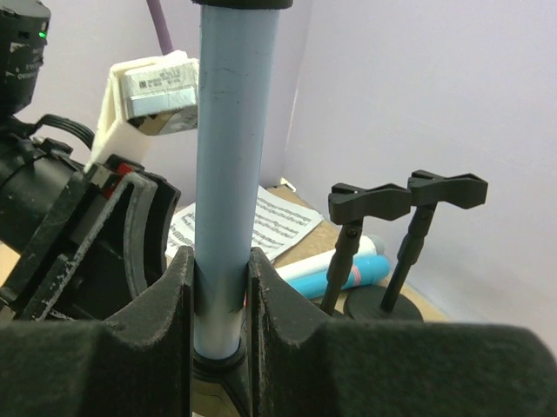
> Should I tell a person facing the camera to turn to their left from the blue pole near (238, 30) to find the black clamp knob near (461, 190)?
yes
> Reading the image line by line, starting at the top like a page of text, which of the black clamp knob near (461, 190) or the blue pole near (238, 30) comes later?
the black clamp knob
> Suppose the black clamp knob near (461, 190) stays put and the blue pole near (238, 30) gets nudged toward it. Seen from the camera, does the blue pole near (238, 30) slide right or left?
right
